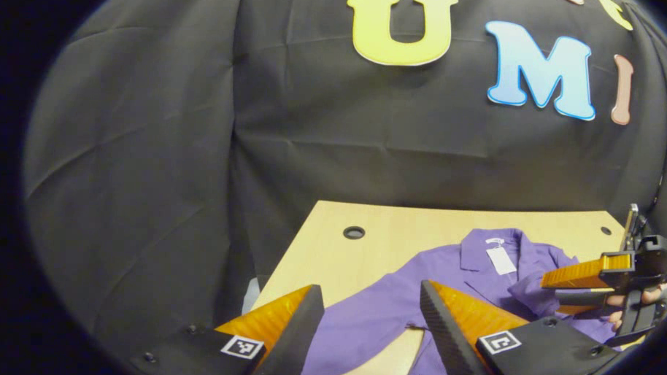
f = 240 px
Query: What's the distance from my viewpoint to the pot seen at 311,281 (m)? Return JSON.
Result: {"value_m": null}
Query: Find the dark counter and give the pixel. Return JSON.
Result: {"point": null}
Query: Say the depth of the light wooden table seen at 325,255. Give it in m. Return JSON.
Result: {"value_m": 0.55}
